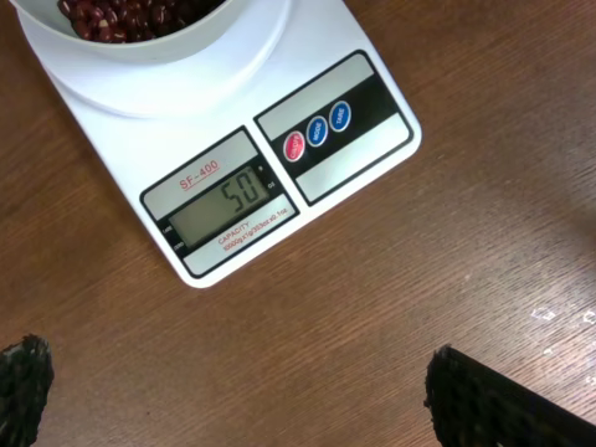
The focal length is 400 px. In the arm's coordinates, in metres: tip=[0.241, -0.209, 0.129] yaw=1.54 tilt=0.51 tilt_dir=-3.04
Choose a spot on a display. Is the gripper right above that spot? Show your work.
Display: pixel (225, 204)
Spot straight below the gripper: (261, 294)
Error right in the image ≈ -0.019 m
Error up in the image ≈ 0.049 m
Image right, in the arm's axes = (cos(yaw), sin(yaw)) = (cos(1.54), sin(1.54)) = (0.031, 1.000)
Image up, in the arm's axes = (-sin(yaw), cos(yaw)) = (-1.000, 0.031)
Move = error right * image right + error up * image up = -0.019 * (0.031, 1.000) + 0.049 * (-1.000, 0.031) = (-0.050, -0.017) m
Target = tip + move = (0.241, -0.209) + (-0.050, -0.017) = (0.191, -0.226) m
Length of the move = sqrt((-0.050)^2 + (-0.017)^2) = 0.053 m
Lined up (within 0.02 m)? 0.053 >= 0.02, so no
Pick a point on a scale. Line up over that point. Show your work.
Scale: pixel (241, 134)
Spot straight below the gripper: (261, 294)
Error right in the image ≈ -0.011 m
Error up in the image ≈ 0.086 m
Image right, in the arm's axes = (cos(yaw), sin(yaw)) = (cos(1.54), sin(1.54)) = (0.031, 1.000)
Image up, in the arm's axes = (-sin(yaw), cos(yaw)) = (-1.000, 0.031)
Move = error right * image right + error up * image up = -0.011 * (0.031, 1.000) + 0.086 * (-1.000, 0.031) = (-0.086, -0.008) m
Target = tip + move = (0.241, -0.209) + (-0.086, -0.008) = (0.155, -0.217) m
Length of the move = sqrt((-0.086)^2 + (-0.008)^2) = 0.086 m
Lined up to begin with (within 0.02 m)? 0.086 >= 0.02, so no
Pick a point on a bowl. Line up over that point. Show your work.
Bowl: pixel (178, 45)
Spot straight below the gripper: (261, 294)
Error right in the image ≈ -0.032 m
Error up in the image ≈ 0.110 m
Image right, in the arm's axes = (cos(yaw), sin(yaw)) = (cos(1.54), sin(1.54)) = (0.031, 1.000)
Image up, in the arm's axes = (-sin(yaw), cos(yaw)) = (-1.000, 0.031)
Move = error right * image right + error up * image up = -0.032 * (0.031, 1.000) + 0.110 * (-1.000, 0.031) = (-0.111, -0.029) m
Target = tip + move = (0.241, -0.209) + (-0.111, -0.029) = (0.130, -0.238) m
Length of the move = sqrt((-0.111)^2 + (-0.029)^2) = 0.115 m
Lined up to begin with (within 0.02 m)? 0.115 >= 0.02, so no
